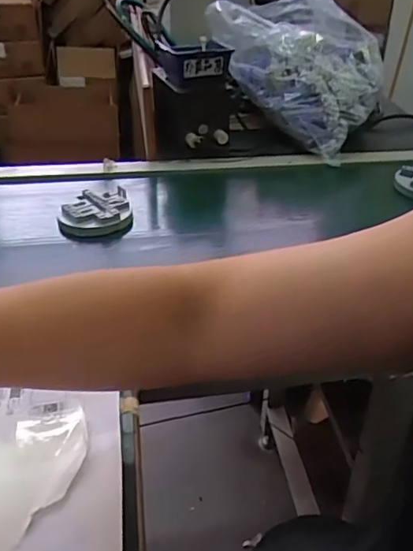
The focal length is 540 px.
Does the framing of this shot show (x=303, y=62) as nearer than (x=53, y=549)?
No

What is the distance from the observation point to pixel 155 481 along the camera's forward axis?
4.154ft

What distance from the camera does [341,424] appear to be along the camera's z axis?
78.8 cm

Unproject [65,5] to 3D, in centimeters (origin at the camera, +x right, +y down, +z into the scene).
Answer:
(-68.0, -130.5, 257.8)

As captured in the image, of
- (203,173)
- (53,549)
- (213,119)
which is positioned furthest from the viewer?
(213,119)

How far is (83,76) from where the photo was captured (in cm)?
258.1

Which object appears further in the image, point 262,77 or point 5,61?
point 5,61

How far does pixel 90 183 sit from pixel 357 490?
60.5cm

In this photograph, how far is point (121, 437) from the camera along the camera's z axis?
0.456 meters

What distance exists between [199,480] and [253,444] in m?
0.155

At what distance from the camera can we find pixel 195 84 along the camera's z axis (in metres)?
0.916

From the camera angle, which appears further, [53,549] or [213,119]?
[213,119]

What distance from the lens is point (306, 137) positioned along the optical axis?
3.119ft

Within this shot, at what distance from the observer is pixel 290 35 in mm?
981

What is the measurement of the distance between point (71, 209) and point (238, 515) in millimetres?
848

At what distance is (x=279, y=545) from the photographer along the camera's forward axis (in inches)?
19.20

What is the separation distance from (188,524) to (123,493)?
0.896 m

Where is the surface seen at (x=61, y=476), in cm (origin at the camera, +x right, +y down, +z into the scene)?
(-11.0, 15.3, 42.8)

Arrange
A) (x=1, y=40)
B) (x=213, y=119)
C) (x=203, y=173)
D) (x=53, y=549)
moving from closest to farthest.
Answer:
(x=53, y=549)
(x=203, y=173)
(x=213, y=119)
(x=1, y=40)

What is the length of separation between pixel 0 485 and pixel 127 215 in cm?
41.5

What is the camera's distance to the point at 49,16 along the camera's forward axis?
8.401 feet

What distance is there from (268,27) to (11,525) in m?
0.936

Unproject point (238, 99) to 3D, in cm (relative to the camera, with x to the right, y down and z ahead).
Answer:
(6.8, -37.5, 113.0)
